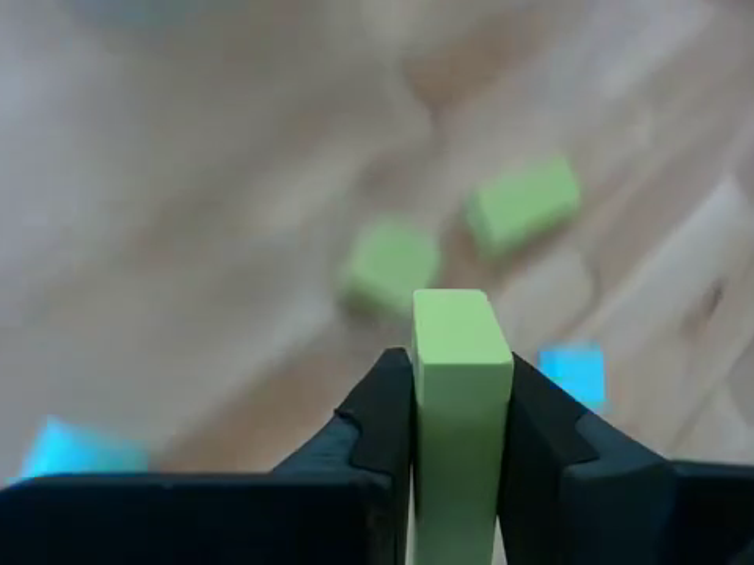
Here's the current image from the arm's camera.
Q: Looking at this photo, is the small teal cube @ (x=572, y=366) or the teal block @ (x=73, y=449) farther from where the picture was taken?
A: small teal cube
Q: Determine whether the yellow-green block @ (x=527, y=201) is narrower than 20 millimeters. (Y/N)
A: N.
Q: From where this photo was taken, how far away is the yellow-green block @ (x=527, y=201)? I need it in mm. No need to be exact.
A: 253
